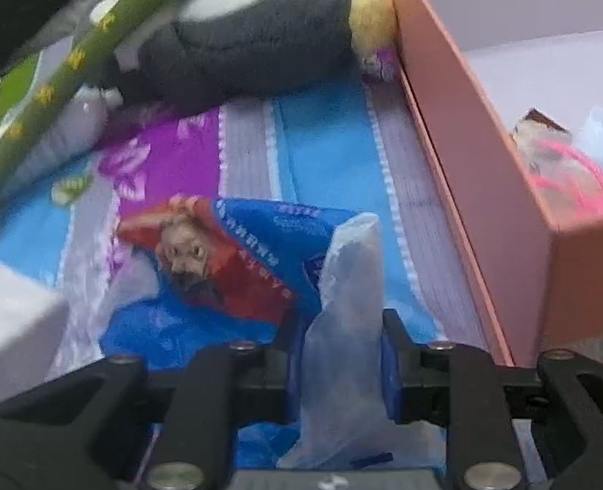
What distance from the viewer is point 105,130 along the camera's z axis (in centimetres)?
44.1

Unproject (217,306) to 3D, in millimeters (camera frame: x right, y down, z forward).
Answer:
(-28, 20, 176)

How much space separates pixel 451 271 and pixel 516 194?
0.416 ft

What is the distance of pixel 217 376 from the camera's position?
0.086m

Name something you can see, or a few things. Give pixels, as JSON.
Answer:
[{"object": "open pink box", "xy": [481, 149]}]

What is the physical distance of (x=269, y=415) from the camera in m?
0.093

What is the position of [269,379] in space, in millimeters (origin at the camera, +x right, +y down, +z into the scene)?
(-6, 24, 94)

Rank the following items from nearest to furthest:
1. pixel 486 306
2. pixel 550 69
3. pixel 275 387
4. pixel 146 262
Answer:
pixel 275 387, pixel 146 262, pixel 486 306, pixel 550 69

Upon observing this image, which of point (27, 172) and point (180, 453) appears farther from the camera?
point (27, 172)

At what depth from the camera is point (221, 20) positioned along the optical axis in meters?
0.370

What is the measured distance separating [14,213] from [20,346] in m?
0.230

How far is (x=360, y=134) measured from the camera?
1.233 ft

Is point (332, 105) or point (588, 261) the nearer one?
point (588, 261)

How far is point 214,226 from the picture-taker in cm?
16.2

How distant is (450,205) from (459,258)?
0.101 feet

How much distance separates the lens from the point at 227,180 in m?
0.370

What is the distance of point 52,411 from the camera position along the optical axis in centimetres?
7.7

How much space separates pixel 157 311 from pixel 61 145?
0.281m
